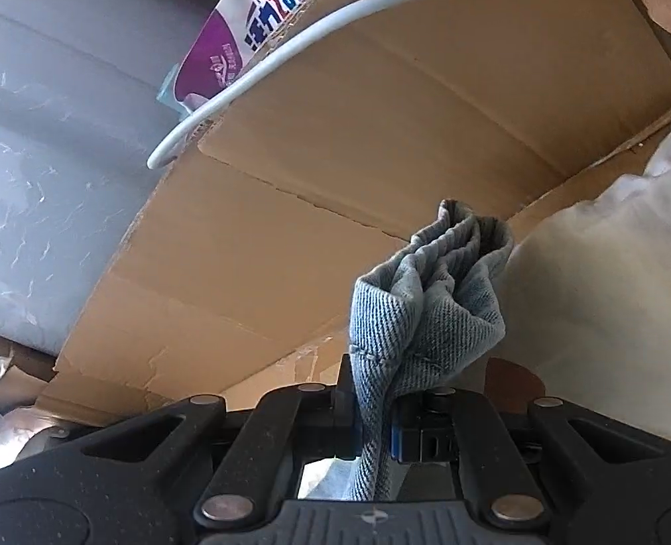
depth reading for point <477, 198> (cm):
33.2
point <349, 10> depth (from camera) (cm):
18.9
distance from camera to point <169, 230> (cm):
37.1
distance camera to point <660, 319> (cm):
20.9
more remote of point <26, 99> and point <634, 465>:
point <26, 99>
